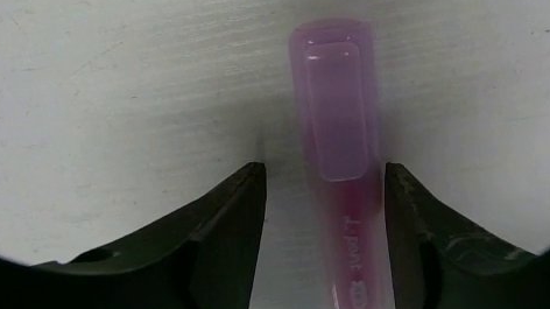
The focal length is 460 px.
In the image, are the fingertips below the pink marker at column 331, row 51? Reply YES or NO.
YES.

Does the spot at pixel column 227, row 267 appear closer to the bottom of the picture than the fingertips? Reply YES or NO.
YES.

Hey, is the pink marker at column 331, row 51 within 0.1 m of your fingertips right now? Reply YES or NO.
YES.

